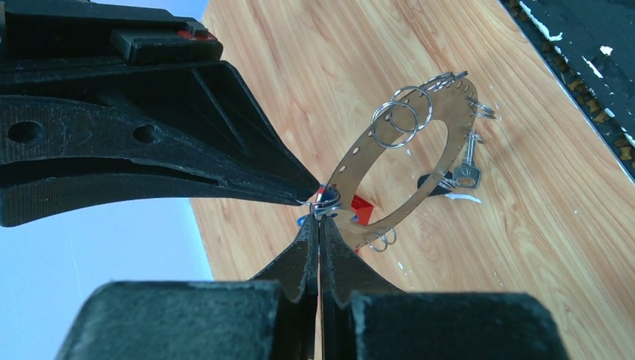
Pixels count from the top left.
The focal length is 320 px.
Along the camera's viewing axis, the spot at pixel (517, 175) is 26.9 cm out.
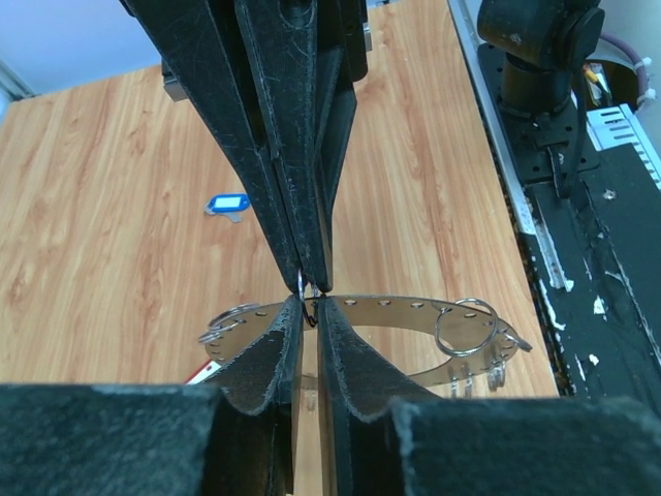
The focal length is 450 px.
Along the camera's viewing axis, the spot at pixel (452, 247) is 41.4 cm out.
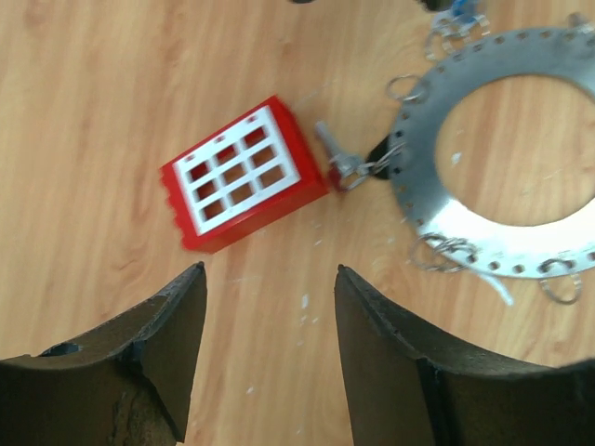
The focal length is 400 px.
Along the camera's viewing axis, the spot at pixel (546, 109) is 22.7 cm out.
